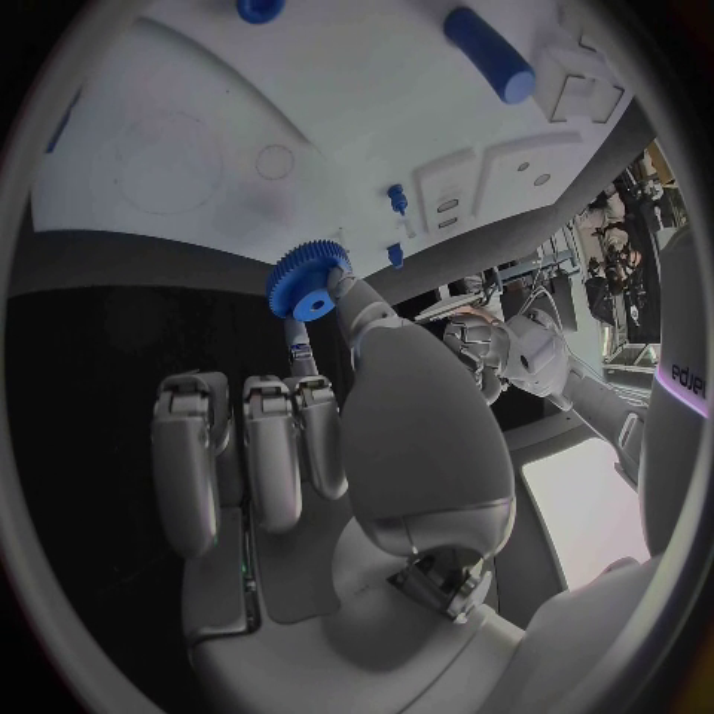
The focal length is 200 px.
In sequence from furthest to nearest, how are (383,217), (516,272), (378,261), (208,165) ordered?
(516,272)
(378,261)
(383,217)
(208,165)

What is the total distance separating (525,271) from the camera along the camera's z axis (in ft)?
3.179

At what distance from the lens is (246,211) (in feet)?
0.392

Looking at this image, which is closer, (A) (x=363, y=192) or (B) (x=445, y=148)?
(B) (x=445, y=148)

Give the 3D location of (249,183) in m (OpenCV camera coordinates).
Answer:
(-0.065, -0.088, 0.099)

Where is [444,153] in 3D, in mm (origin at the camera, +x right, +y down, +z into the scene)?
(71, -126, 114)

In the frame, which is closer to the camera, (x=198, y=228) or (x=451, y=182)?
(x=198, y=228)

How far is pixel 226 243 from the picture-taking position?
138 millimetres

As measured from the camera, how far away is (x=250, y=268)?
20.5 centimetres

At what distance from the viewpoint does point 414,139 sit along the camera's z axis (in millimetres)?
100

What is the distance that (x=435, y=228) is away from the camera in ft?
0.702

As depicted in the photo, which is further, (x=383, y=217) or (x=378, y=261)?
(x=378, y=261)

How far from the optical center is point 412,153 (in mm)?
112

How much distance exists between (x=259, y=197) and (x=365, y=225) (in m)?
0.113

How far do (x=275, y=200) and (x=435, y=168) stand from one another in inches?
4.92

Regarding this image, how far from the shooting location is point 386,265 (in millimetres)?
316

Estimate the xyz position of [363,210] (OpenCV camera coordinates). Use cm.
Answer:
(1.1, -11.0, 16.7)

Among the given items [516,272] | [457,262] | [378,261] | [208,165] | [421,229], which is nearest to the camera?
[208,165]

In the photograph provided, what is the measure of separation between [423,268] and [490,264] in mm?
271

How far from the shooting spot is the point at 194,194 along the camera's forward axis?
0.274 feet

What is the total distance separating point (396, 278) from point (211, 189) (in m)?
0.394

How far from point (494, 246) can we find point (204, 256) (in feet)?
1.693

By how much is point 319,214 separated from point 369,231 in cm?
7.1
